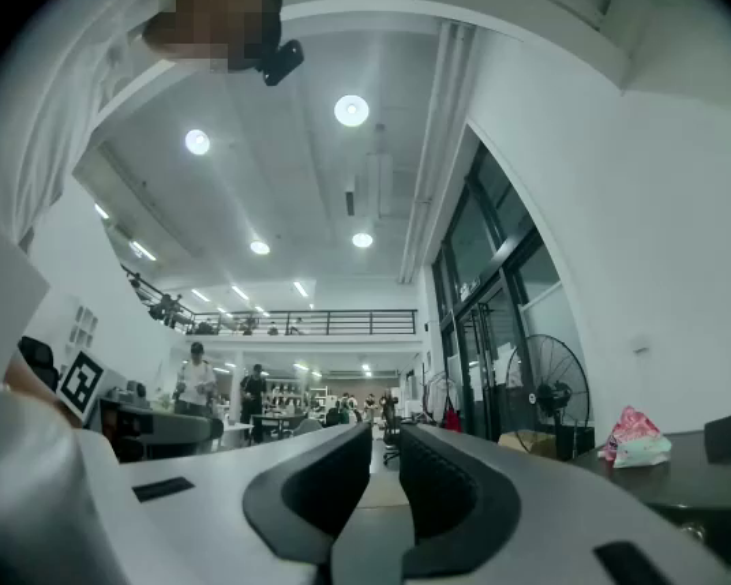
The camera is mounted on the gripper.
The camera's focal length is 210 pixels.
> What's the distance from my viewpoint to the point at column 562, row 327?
136.8 cm
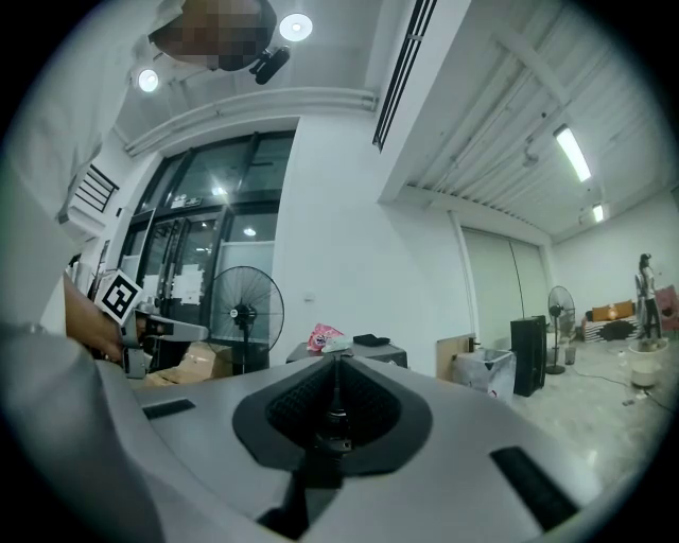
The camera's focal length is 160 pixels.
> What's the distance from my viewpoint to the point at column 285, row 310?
151.8 cm
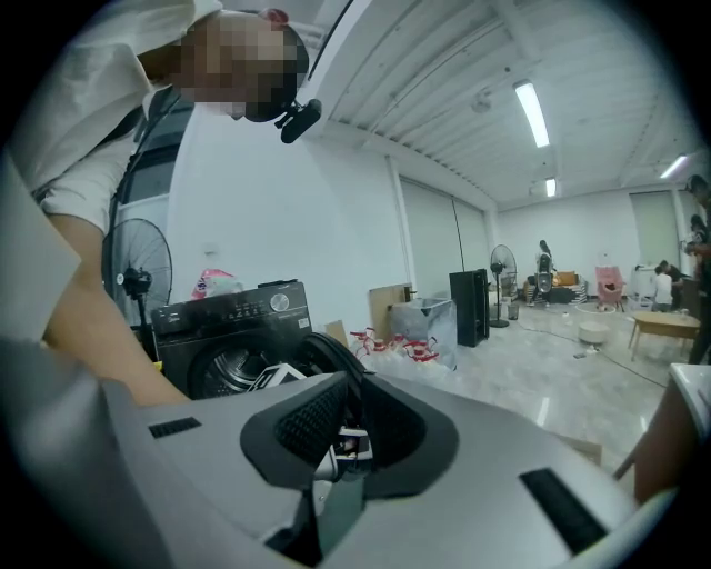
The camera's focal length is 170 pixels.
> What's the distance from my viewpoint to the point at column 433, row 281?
268.7 cm
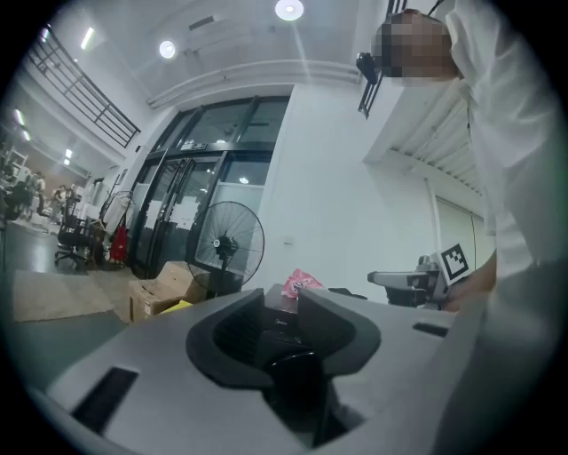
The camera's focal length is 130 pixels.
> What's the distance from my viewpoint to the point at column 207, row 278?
133.2 cm
